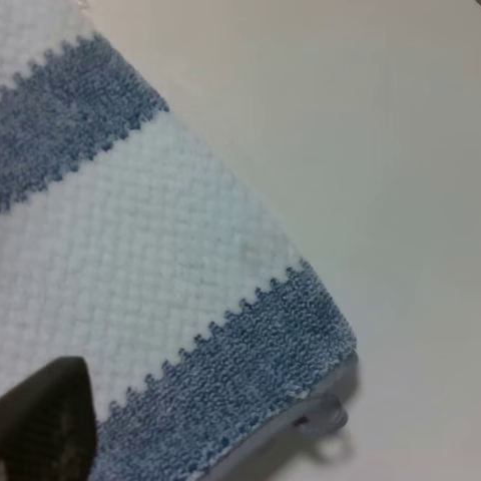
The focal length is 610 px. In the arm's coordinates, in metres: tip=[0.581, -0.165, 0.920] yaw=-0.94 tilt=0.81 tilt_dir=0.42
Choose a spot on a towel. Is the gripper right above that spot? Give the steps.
Towel: pixel (133, 280)
Where the gripper would land: (221, 447)
Offset right in the picture ≈ -0.040 m
Offset up in the picture ≈ 0.067 m
Picture right, in the arm's axes = (cos(yaw), sin(yaw)) = (cos(-0.94), sin(-0.94)) = (0.590, -0.808)
Picture up, in the arm's axes = (-sin(yaw), cos(yaw)) = (0.808, 0.590)
Move = offset right · picture right + offset up · picture up = -0.040 · (0.590, -0.808) + 0.067 · (0.808, 0.590) = (0.031, 0.072) m
Target = tip + move = (0.581, -0.165) + (0.031, 0.072) = (0.612, -0.093) m
Distance to move = √(0.031² + 0.072²) = 0.078 m
Lined up (within 0.02 m)? 0.078 ≥ 0.02, so no
